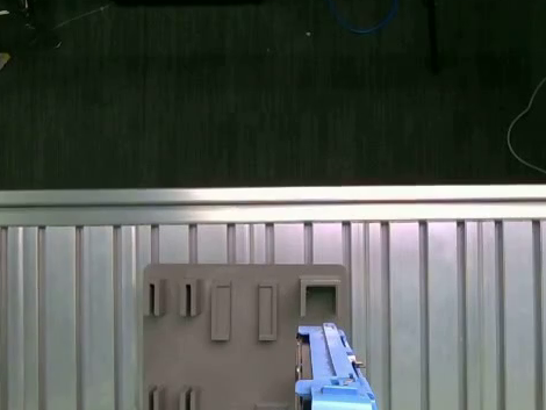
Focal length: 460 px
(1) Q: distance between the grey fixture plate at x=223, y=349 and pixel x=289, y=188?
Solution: 17.7 cm
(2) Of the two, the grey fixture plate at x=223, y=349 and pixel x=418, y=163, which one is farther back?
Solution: pixel x=418, y=163
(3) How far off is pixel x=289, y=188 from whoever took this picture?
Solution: 48.0 cm
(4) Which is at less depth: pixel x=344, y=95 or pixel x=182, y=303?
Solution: pixel x=182, y=303
